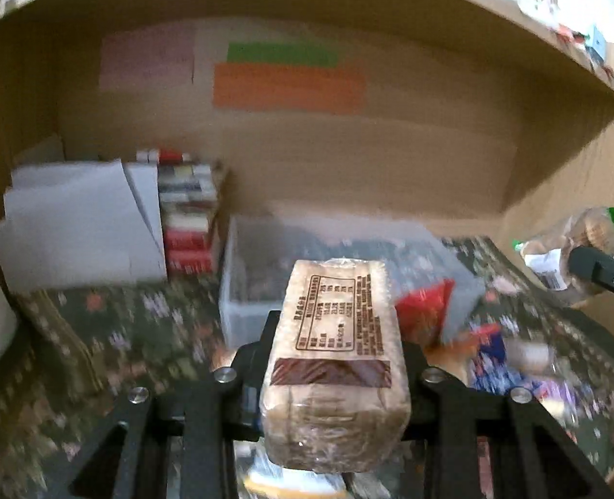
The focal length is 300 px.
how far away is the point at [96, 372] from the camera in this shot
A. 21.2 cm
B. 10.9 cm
A.
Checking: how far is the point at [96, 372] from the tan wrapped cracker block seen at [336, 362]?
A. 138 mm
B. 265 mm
B.
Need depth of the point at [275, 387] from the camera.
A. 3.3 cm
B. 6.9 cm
B.
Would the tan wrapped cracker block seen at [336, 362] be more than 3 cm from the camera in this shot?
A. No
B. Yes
B.
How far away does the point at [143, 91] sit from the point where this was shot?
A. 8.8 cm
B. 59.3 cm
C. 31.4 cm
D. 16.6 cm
C.
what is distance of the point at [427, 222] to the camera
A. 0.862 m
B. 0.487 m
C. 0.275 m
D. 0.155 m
B.
